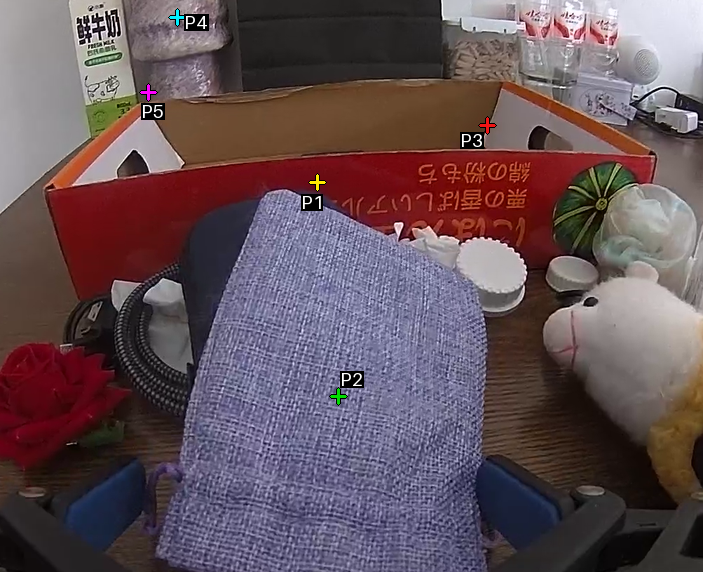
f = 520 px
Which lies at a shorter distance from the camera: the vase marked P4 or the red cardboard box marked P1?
The red cardboard box, I think.
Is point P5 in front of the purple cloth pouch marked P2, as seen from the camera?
no
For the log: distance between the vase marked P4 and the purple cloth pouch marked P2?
Around 58.5 cm, point to point.
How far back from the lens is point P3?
It's roughly 46.9 cm from the lens.
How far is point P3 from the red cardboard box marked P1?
Approximately 29.1 cm.
